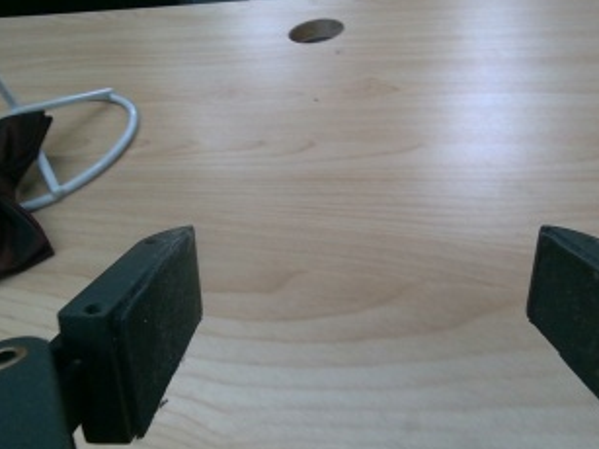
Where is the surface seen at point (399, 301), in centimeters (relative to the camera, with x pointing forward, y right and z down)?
(17.5, 4.2, 3.2)

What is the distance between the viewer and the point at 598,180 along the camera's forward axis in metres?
0.20

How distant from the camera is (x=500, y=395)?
5.59 inches

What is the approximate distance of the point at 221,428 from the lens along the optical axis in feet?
0.51

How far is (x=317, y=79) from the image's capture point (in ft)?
1.03

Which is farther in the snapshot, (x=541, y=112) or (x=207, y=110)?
(x=207, y=110)

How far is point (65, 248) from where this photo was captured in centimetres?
23.9

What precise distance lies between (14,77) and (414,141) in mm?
390

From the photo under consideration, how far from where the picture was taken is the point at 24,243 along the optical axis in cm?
23.5

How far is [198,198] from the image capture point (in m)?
0.25

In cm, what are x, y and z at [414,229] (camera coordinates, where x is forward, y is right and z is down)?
(20.0, 5.5, 0.2)

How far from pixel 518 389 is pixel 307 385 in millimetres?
75

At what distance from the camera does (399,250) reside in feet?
0.63

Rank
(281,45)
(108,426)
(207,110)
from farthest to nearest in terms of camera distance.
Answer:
(281,45), (207,110), (108,426)

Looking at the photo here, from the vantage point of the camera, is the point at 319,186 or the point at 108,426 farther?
the point at 319,186

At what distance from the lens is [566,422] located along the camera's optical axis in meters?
0.13

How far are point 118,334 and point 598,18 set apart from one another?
386mm

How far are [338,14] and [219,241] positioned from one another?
0.27 meters

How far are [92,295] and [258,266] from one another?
5.21 inches

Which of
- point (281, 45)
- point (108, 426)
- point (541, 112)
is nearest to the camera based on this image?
point (108, 426)

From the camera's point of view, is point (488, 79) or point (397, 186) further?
point (488, 79)

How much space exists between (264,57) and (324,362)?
27.2 cm

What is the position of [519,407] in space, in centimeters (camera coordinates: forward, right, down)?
(13.8, 7.5, 6.2)
